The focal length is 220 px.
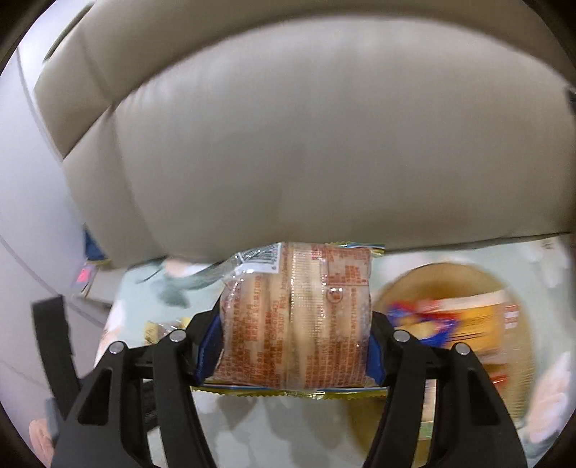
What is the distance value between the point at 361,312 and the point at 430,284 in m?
0.228

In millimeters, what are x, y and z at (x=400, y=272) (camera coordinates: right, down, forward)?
(167, 46, 307)

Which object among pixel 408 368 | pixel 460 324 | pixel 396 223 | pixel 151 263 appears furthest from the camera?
pixel 151 263

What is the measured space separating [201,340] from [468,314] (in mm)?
293

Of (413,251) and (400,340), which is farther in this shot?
(413,251)

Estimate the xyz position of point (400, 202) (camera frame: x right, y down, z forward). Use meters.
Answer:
(0.145, -0.052, 0.266)

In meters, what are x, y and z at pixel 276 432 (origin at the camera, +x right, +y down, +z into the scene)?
(-0.019, 0.251, 0.212)

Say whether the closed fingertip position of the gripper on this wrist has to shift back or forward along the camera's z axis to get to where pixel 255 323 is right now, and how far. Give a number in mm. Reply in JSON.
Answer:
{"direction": "back", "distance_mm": 34}

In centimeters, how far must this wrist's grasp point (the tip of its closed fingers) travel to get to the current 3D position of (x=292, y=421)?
21.8

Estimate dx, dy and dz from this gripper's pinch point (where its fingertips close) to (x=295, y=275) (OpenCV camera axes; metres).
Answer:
(0.001, -0.021, -0.025)

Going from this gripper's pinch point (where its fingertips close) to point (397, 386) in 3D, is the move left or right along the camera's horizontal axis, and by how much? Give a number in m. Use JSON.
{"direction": "right", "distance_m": 0.033}

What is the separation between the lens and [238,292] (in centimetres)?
10.1

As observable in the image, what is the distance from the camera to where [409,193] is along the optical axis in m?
0.255

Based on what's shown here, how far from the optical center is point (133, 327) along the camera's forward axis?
0.352 metres

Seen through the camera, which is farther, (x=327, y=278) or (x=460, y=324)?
(x=460, y=324)

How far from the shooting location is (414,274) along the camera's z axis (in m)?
0.261

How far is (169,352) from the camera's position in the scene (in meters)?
0.064

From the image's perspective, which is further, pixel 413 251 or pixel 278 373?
pixel 413 251

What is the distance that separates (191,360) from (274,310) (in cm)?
4.4

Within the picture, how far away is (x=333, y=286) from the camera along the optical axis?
0.337 ft

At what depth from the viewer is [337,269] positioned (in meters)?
0.107

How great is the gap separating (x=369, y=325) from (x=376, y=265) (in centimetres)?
25.0

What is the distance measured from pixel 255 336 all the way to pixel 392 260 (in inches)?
11.48

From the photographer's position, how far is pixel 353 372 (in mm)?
90

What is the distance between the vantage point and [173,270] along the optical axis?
0.430 meters

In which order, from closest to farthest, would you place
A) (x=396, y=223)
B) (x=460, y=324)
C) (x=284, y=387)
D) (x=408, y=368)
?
(x=408, y=368) → (x=284, y=387) → (x=460, y=324) → (x=396, y=223)
